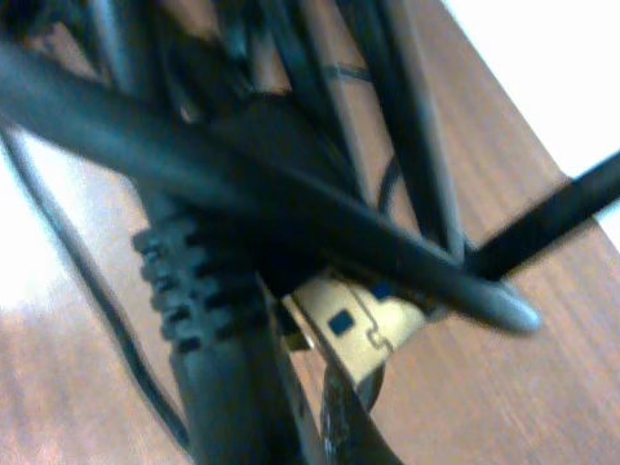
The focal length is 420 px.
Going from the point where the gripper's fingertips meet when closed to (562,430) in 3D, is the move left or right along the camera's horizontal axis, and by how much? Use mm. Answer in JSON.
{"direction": "right", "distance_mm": 267}

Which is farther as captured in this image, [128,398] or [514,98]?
[514,98]

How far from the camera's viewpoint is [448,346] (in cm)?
45.4

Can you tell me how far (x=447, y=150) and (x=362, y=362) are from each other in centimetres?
50.8

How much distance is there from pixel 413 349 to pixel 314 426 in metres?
0.41

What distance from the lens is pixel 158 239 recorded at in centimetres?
6.3

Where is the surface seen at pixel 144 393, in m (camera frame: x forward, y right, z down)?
(0.405, -0.161, 0.156)

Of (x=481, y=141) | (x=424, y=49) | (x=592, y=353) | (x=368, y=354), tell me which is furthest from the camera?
(x=424, y=49)

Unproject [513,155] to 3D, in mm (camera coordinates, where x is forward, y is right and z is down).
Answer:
(547, 267, -101)

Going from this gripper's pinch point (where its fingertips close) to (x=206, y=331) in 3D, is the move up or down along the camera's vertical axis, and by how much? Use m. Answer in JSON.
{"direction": "up", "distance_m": 0.020}

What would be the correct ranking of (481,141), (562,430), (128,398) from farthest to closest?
(481,141)
(562,430)
(128,398)

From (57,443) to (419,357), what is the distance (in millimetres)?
360

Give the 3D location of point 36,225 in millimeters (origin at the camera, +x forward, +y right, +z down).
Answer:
(446, -293, -8)

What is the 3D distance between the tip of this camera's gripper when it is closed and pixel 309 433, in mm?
32

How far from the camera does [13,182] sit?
0.46 meters

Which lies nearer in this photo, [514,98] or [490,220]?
[490,220]

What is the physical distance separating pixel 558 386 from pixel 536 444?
67 mm

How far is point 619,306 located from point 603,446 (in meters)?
0.16

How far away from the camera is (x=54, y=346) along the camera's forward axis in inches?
16.11

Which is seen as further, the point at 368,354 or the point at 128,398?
the point at 128,398

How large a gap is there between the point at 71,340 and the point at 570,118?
61.7cm

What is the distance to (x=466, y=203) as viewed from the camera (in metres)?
0.52

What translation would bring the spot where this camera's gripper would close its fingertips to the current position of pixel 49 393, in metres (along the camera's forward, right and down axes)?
(0.301, -0.247, 0.118)

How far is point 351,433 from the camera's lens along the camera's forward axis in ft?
0.21

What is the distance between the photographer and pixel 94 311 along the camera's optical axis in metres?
0.42

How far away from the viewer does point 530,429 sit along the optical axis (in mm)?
435

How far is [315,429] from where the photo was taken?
6.5 cm
